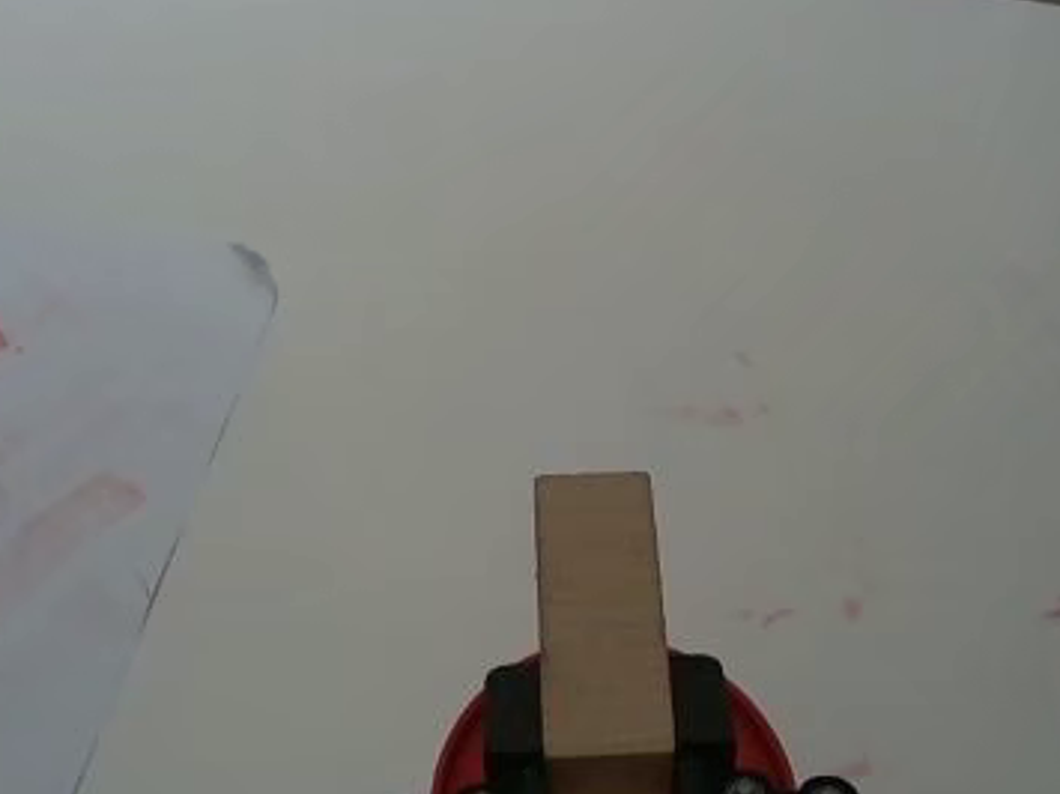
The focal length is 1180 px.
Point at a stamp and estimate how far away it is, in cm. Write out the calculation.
Location: (604, 640)
Opposite edges: (541, 652), (666, 645)
Span in the image = √((666 − 541)² + (652 − 645)²) = 125 px
True span ≈ 1.7 cm
Depth = focal length × true span ÷ span in the image = 1180 × 1.7 ÷ 125 = 16.0 cm
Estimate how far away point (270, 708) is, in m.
0.219
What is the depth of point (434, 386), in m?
0.267
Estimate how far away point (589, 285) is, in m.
0.285
